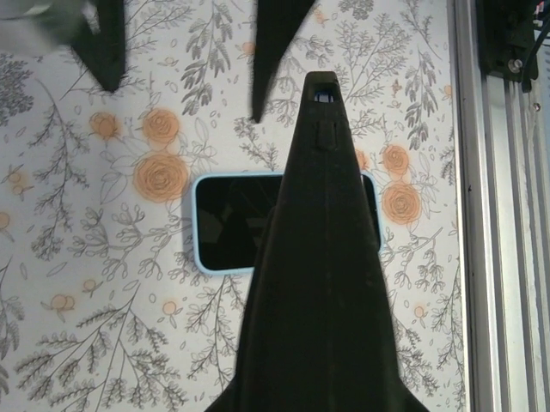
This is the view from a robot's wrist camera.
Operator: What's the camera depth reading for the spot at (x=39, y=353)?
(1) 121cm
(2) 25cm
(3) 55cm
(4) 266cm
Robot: 2
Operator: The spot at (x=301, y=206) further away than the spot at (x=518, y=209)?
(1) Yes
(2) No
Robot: 2
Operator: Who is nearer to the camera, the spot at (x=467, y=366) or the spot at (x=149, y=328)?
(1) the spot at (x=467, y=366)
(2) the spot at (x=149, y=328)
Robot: 2
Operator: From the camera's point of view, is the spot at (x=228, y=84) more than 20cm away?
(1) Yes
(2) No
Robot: 1
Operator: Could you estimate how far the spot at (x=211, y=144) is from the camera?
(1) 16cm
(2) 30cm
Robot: 2
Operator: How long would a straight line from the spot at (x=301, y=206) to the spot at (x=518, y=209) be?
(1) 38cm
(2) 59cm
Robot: 1
